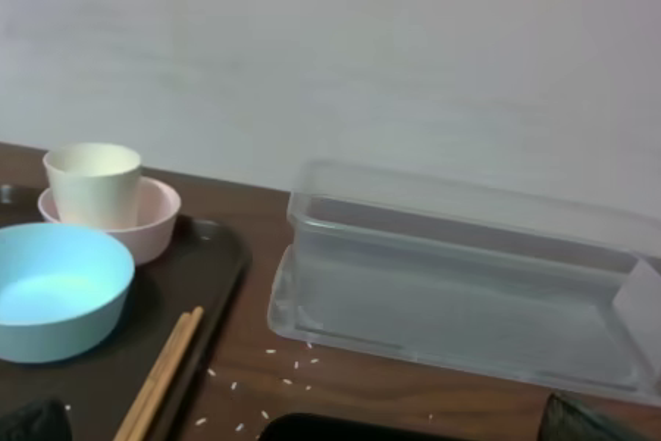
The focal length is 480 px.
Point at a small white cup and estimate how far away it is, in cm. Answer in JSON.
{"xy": [85, 196], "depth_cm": 37.2}
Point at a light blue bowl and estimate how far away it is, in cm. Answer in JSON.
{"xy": [37, 278], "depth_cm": 36.1}
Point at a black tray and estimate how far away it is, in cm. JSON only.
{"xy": [190, 278], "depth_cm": 41.8}
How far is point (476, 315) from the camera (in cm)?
37.1
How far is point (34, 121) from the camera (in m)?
0.619
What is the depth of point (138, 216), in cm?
44.8
